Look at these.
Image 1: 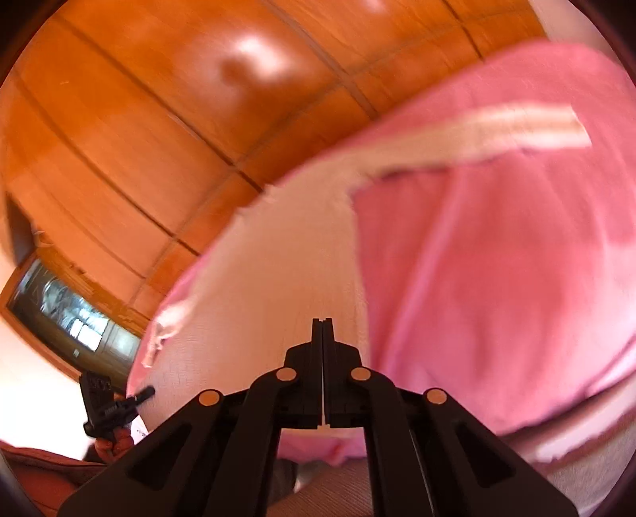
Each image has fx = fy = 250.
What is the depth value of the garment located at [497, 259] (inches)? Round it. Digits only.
6
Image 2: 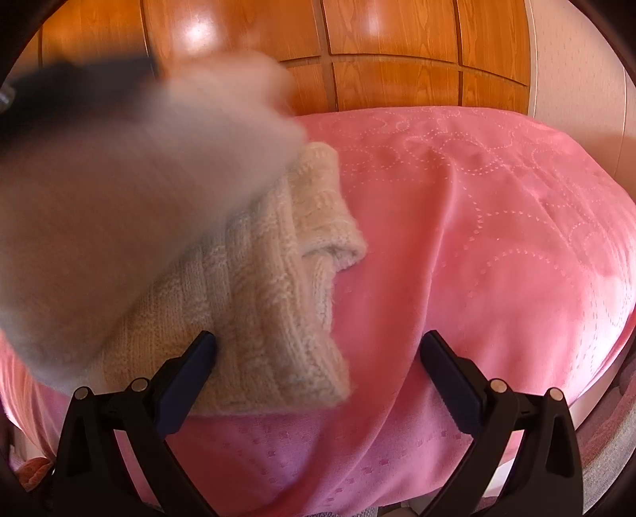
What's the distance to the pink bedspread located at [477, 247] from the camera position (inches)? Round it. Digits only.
6
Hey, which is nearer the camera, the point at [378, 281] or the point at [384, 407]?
point at [384, 407]
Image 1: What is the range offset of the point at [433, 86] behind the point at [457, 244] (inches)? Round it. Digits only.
10
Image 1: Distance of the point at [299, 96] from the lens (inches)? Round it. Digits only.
20
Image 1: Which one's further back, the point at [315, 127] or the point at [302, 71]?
point at [315, 127]
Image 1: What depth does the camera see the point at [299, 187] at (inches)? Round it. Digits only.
19
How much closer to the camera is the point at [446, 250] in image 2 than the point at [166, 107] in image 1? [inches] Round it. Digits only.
13
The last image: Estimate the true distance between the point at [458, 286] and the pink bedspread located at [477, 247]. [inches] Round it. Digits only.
2
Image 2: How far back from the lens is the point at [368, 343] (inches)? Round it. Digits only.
5
